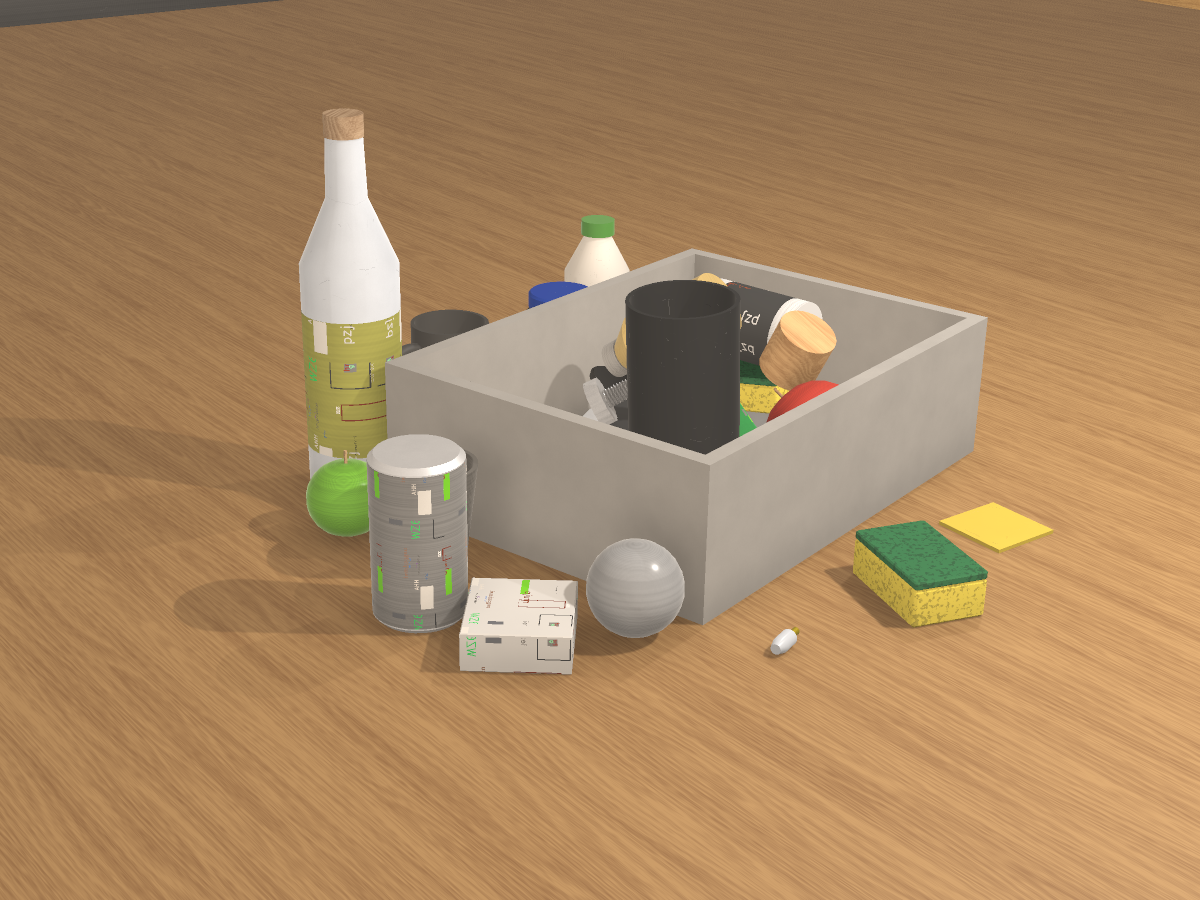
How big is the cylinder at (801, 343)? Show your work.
Physical span ≈ 6.2 cm
Edge pixels: (779, 385), (816, 316)
Span in pixels = sqrt((816 - 779)^2 + (385 - 316)^2) = 78 px
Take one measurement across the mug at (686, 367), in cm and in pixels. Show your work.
Physical span ≈ 8.1 cm
Edge pixels: (627, 367), (739, 367)
Span in pixels = 739 - 627 = 112 px
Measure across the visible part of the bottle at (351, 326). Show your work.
Physical span ≈ 26.8 cm
Edge pixels: (341, 109), (358, 459)
Span in pixels = sqrt((358 - 341)^2 + (459 - 109)^2) = 350 px
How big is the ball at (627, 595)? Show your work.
Physical span ≈ 6.5 cm
Edge pixels: (600, 622), (670, 553)
Span in pixels = sqrt((670 - 600)^2 + (622 - 553)^2) = 98 px
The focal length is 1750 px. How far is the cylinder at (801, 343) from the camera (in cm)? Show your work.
Distance = focal length * physical span / span in pixels = 1750 * 6.2 / 78 = 139.1 cm
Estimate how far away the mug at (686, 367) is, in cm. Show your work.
Distance = focal length * physical span / span in pixels = 1750 * 8.1 / 112 = 126.6 cm
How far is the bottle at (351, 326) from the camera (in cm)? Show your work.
Distance = focal length * physical span / span in pixels = 1750 * 26.8 / 350 = 134.0 cm
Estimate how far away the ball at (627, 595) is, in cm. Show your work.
Distance = focal length * physical span / span in pixels = 1750 * 6.5 / 98 = 116.1 cm
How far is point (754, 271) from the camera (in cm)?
156.6
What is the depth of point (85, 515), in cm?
135.0
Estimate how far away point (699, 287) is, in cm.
131.0
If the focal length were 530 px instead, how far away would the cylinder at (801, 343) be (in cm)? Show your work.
Distance = focal length * physical span / span in pixels = 530 * 6.2 / 78 = 42.1 cm
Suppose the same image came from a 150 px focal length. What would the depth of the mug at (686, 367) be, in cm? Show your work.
Distance = focal length * physical span / span in pixels = 150 * 8.1 / 112 = 10.8 cm
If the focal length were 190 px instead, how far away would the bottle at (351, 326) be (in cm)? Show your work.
Distance = focal length * physical span / span in pixels = 190 * 26.8 / 350 = 14.5 cm
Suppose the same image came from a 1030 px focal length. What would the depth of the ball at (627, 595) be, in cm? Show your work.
Distance = focal length * physical span / span in pixels = 1030 * 6.5 / 98 = 68.3 cm
